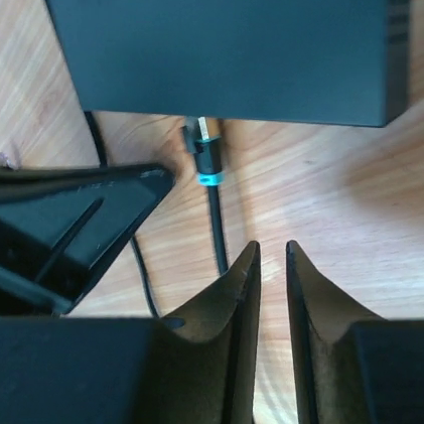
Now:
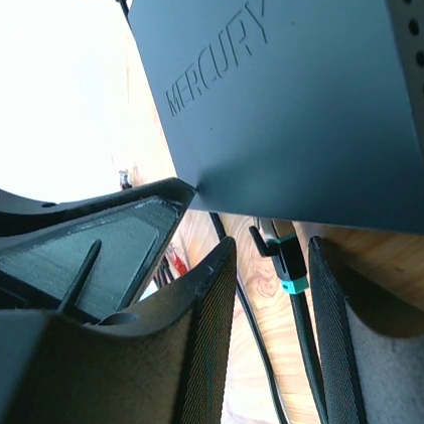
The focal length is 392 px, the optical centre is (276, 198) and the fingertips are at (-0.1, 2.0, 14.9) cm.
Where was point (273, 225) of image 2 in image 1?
[204, 125]
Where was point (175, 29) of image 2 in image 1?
out of view
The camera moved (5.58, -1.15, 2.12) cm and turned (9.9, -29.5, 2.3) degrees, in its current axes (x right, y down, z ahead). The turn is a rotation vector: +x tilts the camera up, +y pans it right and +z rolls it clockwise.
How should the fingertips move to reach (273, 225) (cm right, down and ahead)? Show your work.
Same point in image 1: (204, 125)
Lens distortion: small
With the camera's turn undone = (204, 125) rotated by (-9.9, 29.5, -2.3) degrees = (410, 192)
Parallax in x = 410 - 273 = 137 px
Pixels from centre = 410 - 276 = 134 px
Depth = (focal length * move right - pixels from centre * move ahead) / parallax = (392 * 5.58 - 134 * 2.12) / 137 = (2187.36 - 284.08) / 137 = 1903.28 / 137 = 13.9 cm
Right of the camera = (x - centre x) * depth / focal length = (273 - 276) * 13.9 / 392 = -0.1 cm
Down from the camera = (y - centre y) * depth / focal length = (225 - 198) * 13.9 / 392 = 1.0 cm
From the fingertips = (right, down, depth) - fingertips = (-0.1, 1.0, 13.9) - (-0.1, 2.0, 14.9) = (0.0, -1.0, -1.0) cm
If I closed now, would that point be between the fingertips? maybe
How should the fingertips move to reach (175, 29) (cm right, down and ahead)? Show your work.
Same point in image 1: out of view, so can't triangulate
Depth by eye ~ 13.8 cm
Right of the camera = (x - centre x) * depth / focal length = (175 - 276) * 13.8 / 392 = -3.6 cm
Down from the camera = (y - centre y) * depth / focal length = (29 - 198) * 13.8 / 392 = -5.9 cm
From the fingertips = (right, down, depth) - fingertips = (-3.6, -5.9, 13.8) - (-0.1, 2.0, 14.9) = (-3.5, -7.9, -1.1) cm
If I closed now, would that point be between the fingertips? no
